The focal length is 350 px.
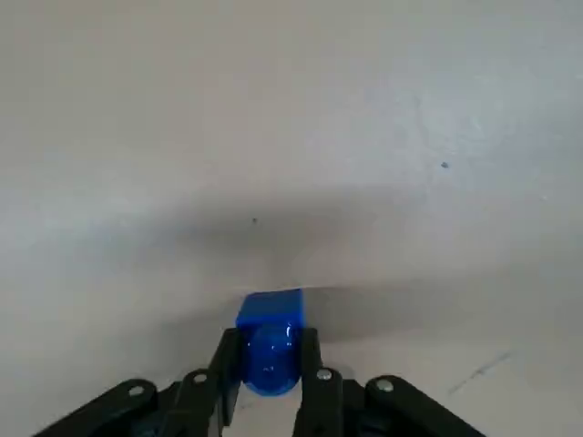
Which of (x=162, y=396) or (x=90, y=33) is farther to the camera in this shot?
(x=90, y=33)

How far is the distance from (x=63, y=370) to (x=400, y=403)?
0.701 feet

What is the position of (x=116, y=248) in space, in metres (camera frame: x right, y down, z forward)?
(-0.103, 0.017, 0.204)

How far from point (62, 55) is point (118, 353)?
6.91 inches

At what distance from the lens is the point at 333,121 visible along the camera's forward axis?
186 mm

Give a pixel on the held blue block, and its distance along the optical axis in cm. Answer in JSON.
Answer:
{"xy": [269, 320], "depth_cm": 14.9}

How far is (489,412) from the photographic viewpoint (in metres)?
0.191

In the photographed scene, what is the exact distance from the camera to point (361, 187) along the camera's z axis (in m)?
0.188

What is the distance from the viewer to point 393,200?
0.186 metres

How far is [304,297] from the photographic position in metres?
0.195

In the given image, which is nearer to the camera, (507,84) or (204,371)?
(204,371)

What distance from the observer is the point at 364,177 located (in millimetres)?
187

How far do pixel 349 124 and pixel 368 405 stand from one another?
0.440ft

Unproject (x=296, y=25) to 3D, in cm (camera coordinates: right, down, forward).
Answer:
(0.2, -10.1, 18.3)

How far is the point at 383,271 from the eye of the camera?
19.0 cm

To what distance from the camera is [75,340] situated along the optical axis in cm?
21.3

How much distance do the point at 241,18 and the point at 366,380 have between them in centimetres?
20.8

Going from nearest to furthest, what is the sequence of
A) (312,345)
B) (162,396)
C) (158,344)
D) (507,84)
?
(162,396)
(312,345)
(507,84)
(158,344)
